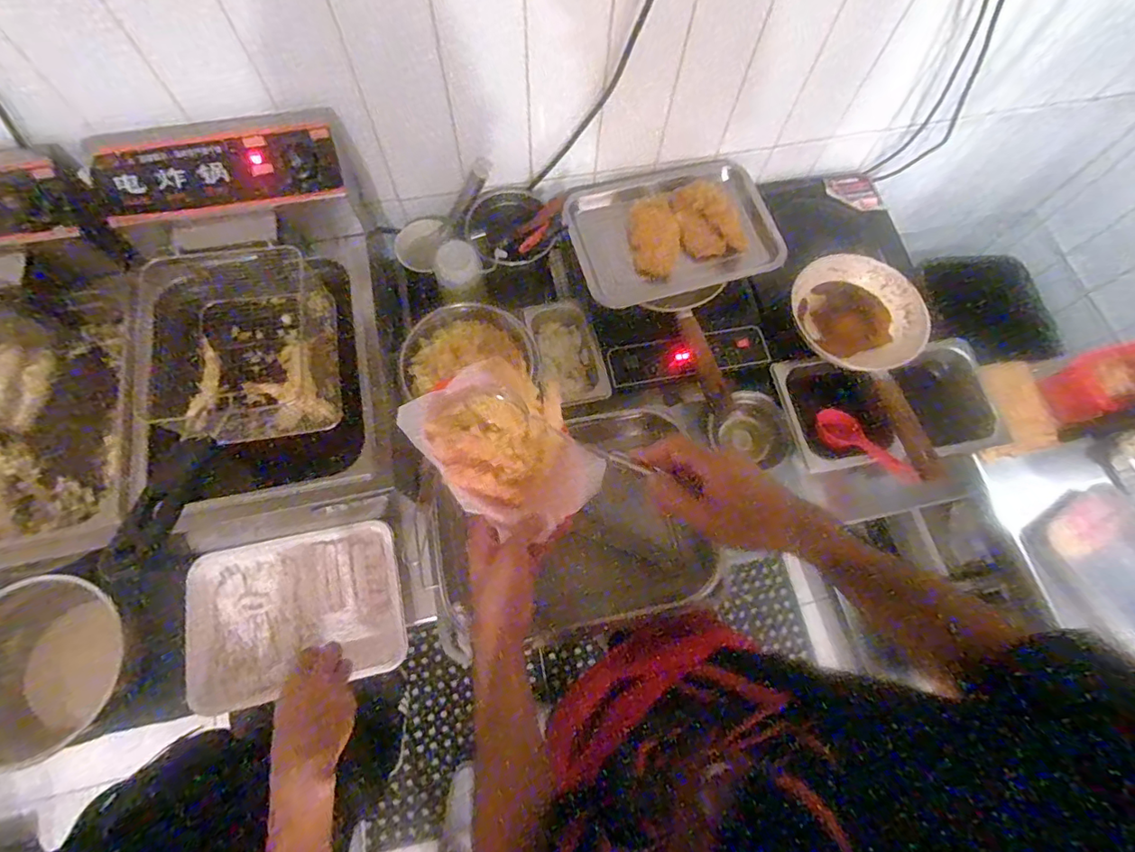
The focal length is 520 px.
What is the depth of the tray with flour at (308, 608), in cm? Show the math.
Edge pixels: (184, 639), (402, 595)
Real size across the line of sight ≈ 29.1 cm
Apparent size = √((402 − 184)² + (639 − 595)²) = 222 px
Depth = focal length × real size / apparent size = 520 × 29.1 / 222 = 68.2 cm
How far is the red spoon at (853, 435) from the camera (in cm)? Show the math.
Edge pixels: (815, 416), (919, 478)
Real size across the line of sight ≈ 17.4 cm
Apparent size = √((919 − 815)² + (478 − 416)²) = 121 px
Depth = focal length × real size / apparent size = 520 × 17.4 / 121 = 74.8 cm
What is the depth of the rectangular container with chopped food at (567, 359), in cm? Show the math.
Edge pixels: (554, 302), (583, 404)
Real size across the line of sight ≈ 16.1 cm
Apparent size = √((583 − 554)² + (404 − 302)²) = 106 px
Depth = focal length × real size / apparent size = 520 × 16.1 / 106 = 79.0 cm
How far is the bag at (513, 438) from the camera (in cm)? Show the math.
Edge pixels: (448, 381), (563, 522)
Real size across the line of sight ≈ 19.8 cm
Apparent size = √((563 − 448)² + (522 − 381)²) = 182 px
Depth = focal length × real size / apparent size = 520 × 19.8 / 182 = 56.6 cm
